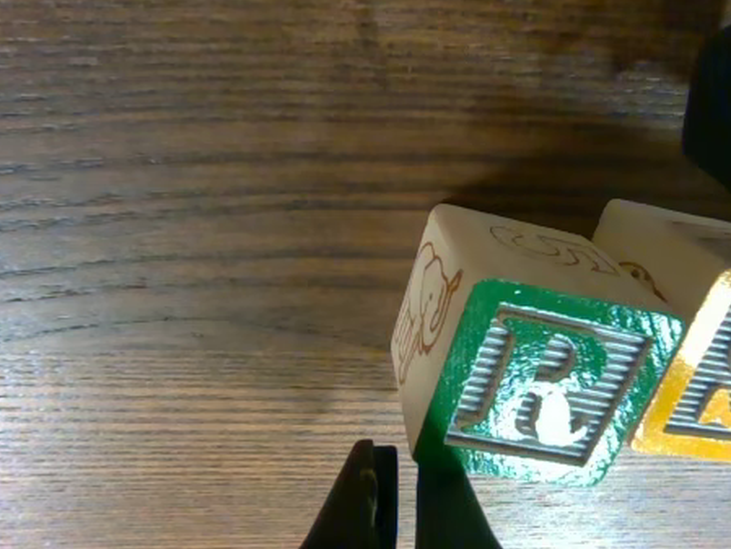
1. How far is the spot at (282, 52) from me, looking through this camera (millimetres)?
80
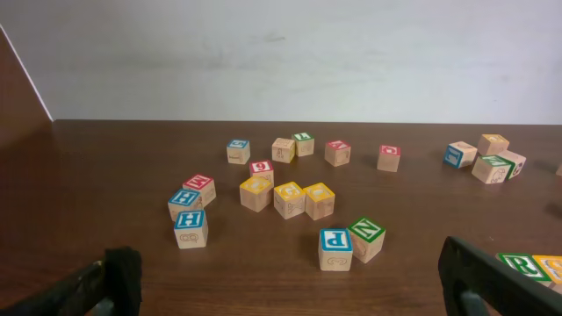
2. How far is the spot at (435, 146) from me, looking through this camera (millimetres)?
523
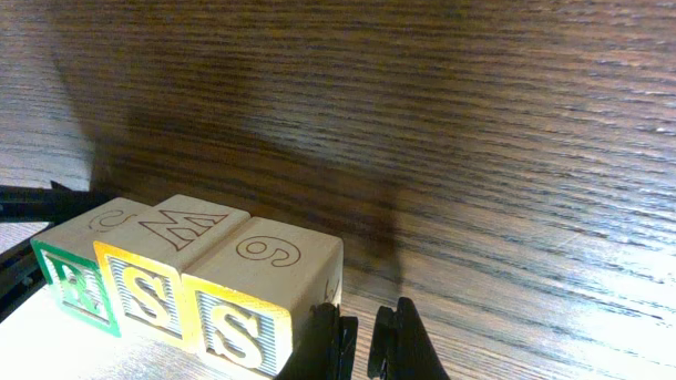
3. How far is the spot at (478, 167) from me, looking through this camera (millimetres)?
79
